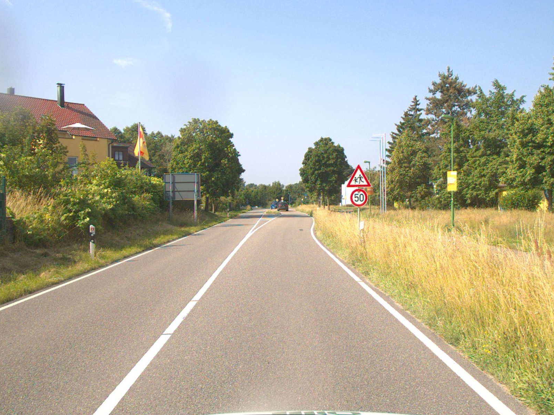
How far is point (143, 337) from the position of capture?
6480mm

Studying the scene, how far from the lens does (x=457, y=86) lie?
64513 mm

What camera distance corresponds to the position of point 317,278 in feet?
38.0

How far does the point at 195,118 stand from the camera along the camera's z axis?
63.0 metres

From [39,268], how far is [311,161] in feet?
212

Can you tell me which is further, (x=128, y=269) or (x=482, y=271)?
(x=128, y=269)

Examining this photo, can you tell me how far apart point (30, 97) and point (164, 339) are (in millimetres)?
55591

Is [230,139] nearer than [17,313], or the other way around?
[17,313]

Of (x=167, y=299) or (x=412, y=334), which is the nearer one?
(x=412, y=334)

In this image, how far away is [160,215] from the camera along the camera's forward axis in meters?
37.0

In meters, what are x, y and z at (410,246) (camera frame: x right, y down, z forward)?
(2.56, 0.72, 10.66)

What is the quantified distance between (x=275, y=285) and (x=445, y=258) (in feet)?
12.8

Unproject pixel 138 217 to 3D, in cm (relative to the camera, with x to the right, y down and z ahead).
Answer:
(-740, 48, 3006)

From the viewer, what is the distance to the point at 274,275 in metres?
11.8

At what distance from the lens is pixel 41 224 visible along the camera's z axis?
17.7 metres

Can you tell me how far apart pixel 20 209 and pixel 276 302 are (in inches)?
464

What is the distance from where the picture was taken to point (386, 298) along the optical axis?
9.07 metres

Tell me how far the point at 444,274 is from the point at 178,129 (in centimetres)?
5893

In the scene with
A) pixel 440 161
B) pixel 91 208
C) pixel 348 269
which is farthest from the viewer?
pixel 440 161

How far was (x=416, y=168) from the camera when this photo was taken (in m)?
58.6

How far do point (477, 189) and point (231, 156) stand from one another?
2588 centimetres

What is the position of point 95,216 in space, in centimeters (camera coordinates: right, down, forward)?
(-637, 31, 1974)

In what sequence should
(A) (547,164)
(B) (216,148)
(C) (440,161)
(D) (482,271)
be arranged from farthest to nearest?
(B) (216,148) > (C) (440,161) > (A) (547,164) > (D) (482,271)
